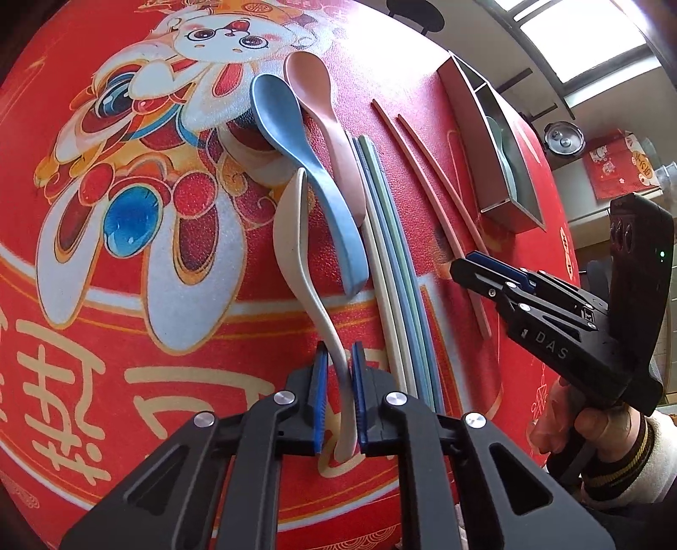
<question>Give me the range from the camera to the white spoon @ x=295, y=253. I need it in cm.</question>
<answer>11.2 cm</answer>
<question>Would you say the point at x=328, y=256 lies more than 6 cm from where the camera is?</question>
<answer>yes</answer>
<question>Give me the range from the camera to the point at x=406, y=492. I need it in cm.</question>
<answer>4.4 cm</answer>
